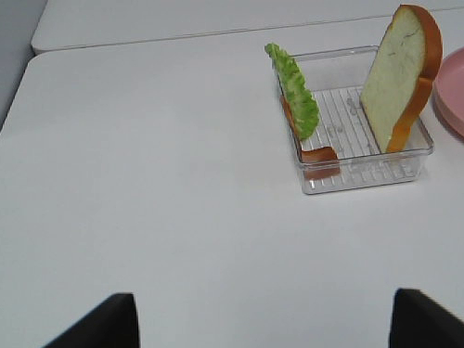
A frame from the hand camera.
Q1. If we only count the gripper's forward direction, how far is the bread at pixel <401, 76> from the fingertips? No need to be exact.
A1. Around 0.37m to go.

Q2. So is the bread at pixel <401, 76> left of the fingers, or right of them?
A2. Right, I think.

